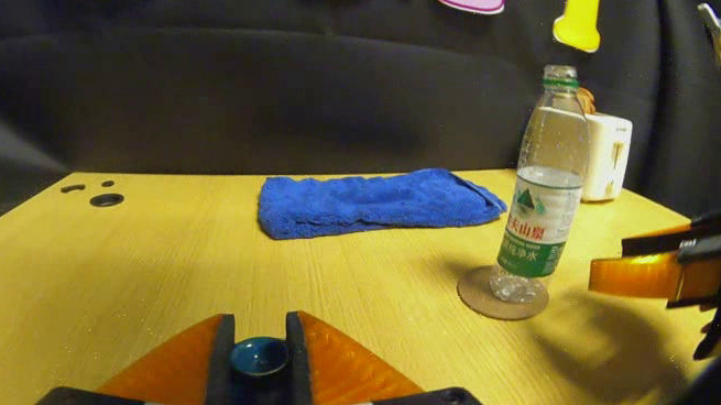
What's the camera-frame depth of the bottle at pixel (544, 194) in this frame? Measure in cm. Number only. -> 24.7
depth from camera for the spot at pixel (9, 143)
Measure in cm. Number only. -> 38.6
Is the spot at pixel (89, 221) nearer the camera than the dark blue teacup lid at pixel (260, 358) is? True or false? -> False.
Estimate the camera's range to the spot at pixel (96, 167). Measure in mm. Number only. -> 492
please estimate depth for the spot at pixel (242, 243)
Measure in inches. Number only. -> 15.0
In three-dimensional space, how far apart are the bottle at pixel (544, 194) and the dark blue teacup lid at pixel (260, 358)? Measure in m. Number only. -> 0.231
